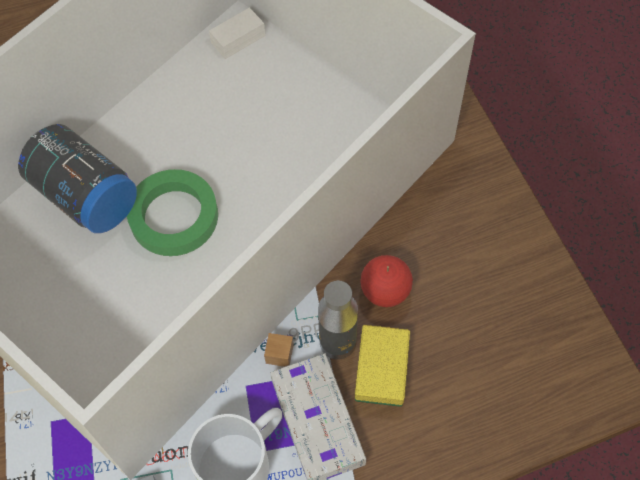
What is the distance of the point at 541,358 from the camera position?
110.9 centimetres

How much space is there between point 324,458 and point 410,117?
39.4cm

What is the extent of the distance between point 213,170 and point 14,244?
0.890 feet

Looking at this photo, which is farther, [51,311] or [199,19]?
[199,19]

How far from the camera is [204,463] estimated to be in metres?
1.052

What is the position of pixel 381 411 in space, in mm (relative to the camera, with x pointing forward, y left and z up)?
(1082, -72, -200)

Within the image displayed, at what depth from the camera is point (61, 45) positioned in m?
1.122

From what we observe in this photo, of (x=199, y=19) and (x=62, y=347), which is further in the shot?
(x=199, y=19)

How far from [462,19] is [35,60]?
125.4cm

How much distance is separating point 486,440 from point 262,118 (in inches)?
20.49

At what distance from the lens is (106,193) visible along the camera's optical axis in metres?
1.109

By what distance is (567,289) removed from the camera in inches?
45.24

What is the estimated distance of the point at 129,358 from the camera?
1113 millimetres

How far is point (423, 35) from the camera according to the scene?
1109mm

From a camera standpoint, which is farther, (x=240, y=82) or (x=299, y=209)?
(x=240, y=82)

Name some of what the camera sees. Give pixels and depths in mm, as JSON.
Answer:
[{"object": "block", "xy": [237, 33], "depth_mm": 1304}]

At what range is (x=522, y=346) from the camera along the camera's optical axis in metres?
1.116

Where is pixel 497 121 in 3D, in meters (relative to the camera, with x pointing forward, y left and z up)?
(1.995, -0.381, 0.254)
